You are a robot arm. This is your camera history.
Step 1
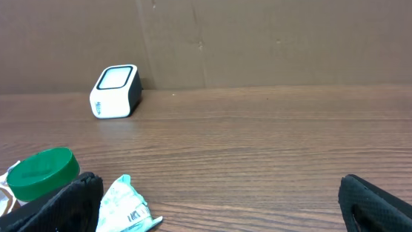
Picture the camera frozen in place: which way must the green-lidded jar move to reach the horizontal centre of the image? Right.
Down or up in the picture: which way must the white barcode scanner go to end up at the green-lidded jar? Down.
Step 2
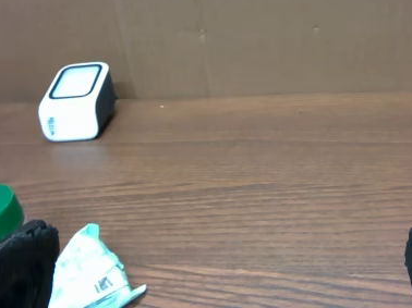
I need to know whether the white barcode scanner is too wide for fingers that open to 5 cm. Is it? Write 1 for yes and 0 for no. 1
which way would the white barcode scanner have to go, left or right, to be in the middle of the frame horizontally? Right.
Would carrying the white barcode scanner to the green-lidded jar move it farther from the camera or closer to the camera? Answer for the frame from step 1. Closer.
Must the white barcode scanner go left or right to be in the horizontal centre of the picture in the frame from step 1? Right.
